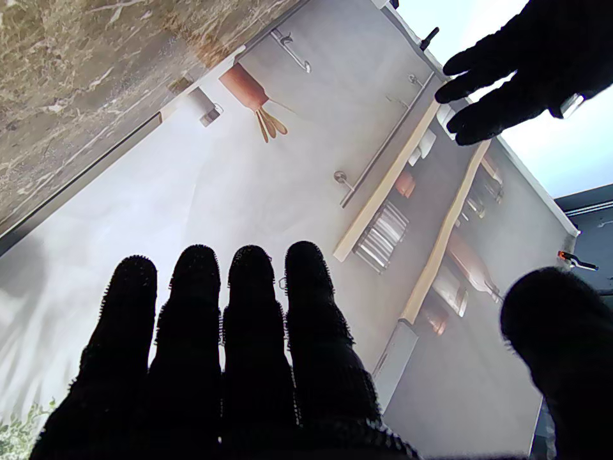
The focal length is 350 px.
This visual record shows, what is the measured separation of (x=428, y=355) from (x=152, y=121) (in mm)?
759

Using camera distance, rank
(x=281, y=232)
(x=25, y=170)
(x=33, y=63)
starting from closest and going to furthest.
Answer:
(x=33, y=63) < (x=25, y=170) < (x=281, y=232)

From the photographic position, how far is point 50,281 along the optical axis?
479 millimetres

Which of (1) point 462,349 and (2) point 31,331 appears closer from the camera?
(2) point 31,331

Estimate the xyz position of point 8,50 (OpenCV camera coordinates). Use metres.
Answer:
(-0.175, -0.106, 0.182)

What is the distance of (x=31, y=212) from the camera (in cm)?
44.5

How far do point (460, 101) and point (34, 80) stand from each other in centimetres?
113.6

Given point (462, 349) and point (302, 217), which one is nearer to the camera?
point (302, 217)

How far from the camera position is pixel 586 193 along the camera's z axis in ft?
9.218

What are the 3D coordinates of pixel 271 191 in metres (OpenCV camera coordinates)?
(-0.075, -0.078, 0.714)

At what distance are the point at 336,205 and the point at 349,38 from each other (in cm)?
47.9

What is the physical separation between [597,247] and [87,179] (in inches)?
120.75

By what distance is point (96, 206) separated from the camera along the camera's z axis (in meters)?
0.534

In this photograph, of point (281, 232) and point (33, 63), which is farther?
point (281, 232)

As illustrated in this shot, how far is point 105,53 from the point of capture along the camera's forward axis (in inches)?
10.25

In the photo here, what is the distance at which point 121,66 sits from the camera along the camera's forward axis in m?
0.294

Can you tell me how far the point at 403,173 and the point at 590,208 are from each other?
260.0 centimetres

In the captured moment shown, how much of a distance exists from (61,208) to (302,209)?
0.445m

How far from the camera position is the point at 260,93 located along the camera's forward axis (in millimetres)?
756

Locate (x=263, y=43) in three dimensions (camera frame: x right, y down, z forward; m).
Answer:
(-0.101, -0.430, 0.792)

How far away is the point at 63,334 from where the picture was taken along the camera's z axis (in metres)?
0.477

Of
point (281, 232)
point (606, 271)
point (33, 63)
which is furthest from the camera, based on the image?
point (606, 271)

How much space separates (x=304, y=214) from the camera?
0.743 meters
